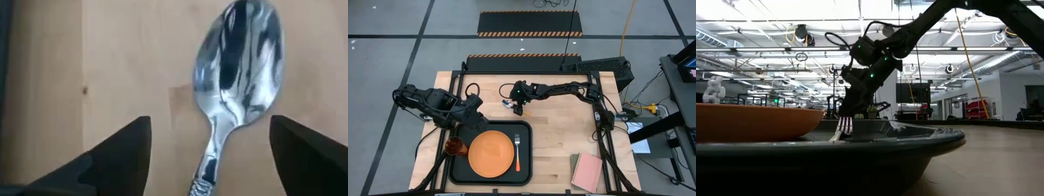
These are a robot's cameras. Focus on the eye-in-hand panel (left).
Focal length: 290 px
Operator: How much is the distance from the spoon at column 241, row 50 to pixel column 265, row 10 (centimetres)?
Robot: 2.2 cm
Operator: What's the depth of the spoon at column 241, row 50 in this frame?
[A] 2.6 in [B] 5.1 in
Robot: [B] 5.1 in
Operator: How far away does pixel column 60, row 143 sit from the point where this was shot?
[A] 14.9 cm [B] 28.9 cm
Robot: [A] 14.9 cm
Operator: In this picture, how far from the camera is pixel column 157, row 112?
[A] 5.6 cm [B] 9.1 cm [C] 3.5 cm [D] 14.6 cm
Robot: [D] 14.6 cm
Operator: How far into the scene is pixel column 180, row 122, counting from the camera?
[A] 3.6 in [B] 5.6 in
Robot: [B] 5.6 in
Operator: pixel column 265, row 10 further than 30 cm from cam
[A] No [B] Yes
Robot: [A] No
